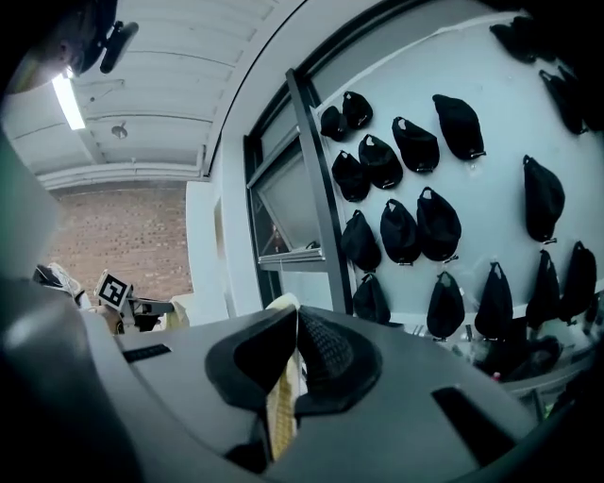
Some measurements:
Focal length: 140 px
**What distance separates the surface at (183, 190) from the camera? Round it. Write numbers in words.**
One hundred ninety-two centimetres

**distance from camera to the surface at (330, 141)? Round it. Write numbers in words.**
Seventy-two centimetres

**What's the camera depth reading for the surface at (241, 189)? Round it. Write numbers in words.**
One hundred forty-one centimetres

**Find the distance between the surface at (229, 112) and the camera. Round it. Write numbers in words.**
One hundred seventeen centimetres

